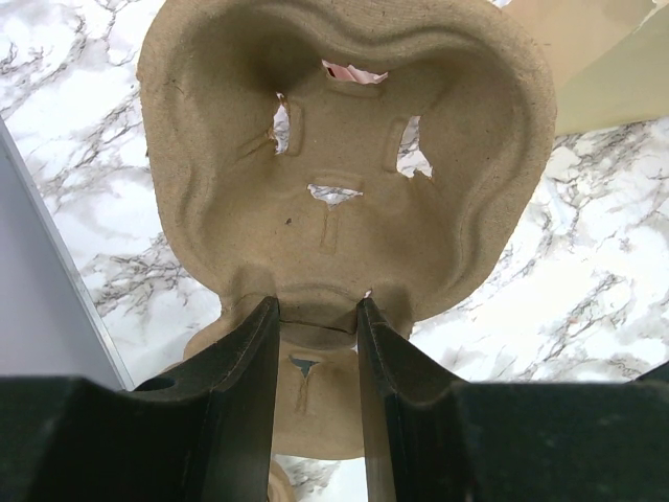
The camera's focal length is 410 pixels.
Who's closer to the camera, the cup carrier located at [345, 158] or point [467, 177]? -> point [467, 177]
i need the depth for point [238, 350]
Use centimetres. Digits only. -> 9
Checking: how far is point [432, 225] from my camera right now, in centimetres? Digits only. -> 14
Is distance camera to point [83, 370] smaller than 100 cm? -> Yes.
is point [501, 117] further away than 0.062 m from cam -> Yes.
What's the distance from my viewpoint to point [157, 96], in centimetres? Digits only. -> 10
